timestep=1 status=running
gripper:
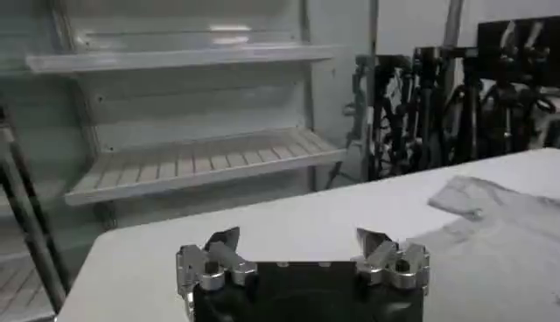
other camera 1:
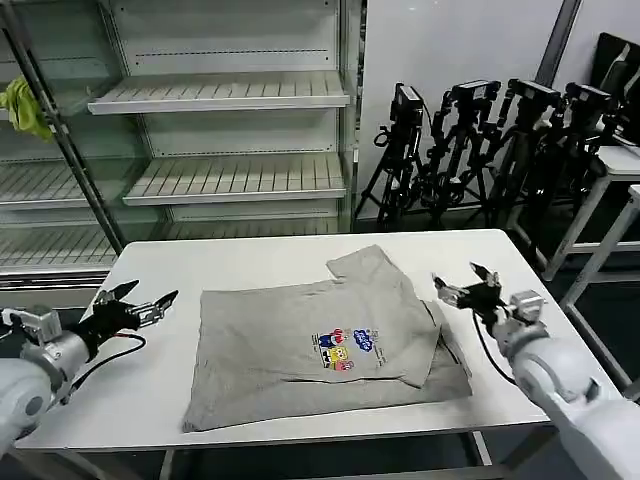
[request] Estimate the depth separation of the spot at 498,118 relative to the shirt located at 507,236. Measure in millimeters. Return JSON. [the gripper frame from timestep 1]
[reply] {"answer_mm": 926}
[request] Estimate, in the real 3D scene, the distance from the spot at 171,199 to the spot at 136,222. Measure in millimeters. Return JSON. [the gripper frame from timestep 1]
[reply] {"answer_mm": 175}
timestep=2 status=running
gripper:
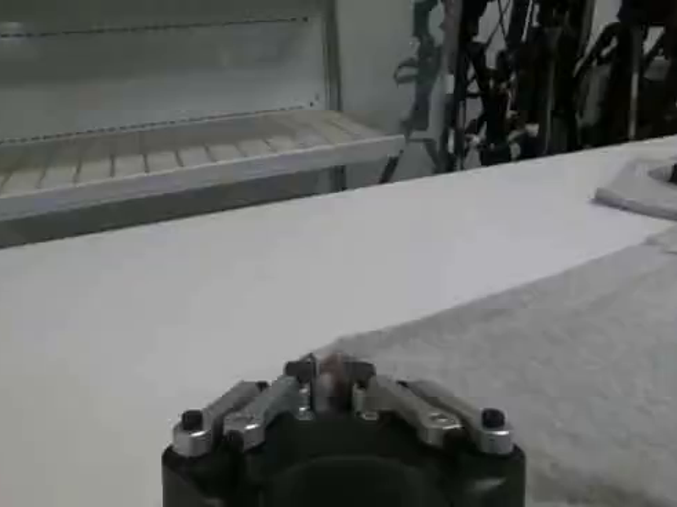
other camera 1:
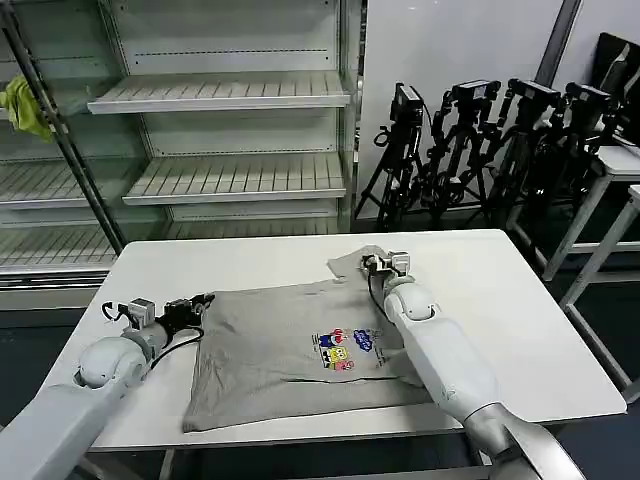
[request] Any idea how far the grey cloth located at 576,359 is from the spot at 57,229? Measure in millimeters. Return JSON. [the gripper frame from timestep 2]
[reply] {"answer_mm": 1090}
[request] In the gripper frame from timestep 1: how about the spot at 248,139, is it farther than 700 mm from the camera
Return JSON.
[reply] {"answer": true}
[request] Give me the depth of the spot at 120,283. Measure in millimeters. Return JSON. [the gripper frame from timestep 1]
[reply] {"answer_mm": 403}
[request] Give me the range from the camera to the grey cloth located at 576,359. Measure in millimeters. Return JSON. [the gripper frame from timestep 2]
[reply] {"answer_mm": 244}
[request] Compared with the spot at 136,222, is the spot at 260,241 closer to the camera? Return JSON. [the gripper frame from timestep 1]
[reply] {"answer": true}
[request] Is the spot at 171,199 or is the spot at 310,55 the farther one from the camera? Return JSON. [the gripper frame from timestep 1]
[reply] {"answer": "spot at 171,199"}
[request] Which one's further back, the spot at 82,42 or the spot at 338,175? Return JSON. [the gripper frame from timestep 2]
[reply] {"answer": "spot at 338,175"}
